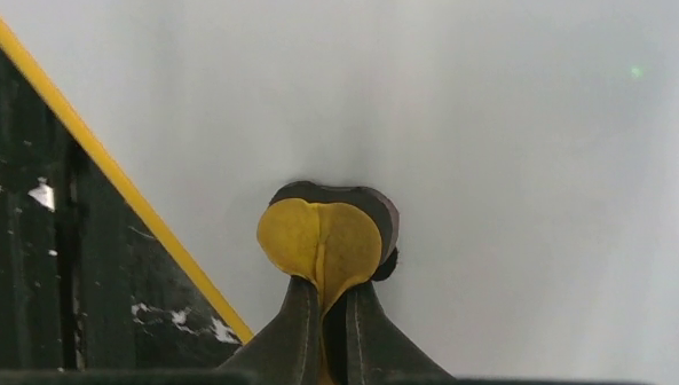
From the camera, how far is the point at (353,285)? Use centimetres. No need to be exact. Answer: 13
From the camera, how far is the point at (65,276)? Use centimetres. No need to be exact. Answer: 22
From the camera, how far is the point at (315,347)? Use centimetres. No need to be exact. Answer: 9
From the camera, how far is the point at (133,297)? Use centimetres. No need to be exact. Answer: 21
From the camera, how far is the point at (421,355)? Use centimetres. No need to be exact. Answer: 8
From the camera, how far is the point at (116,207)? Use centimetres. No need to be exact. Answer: 21
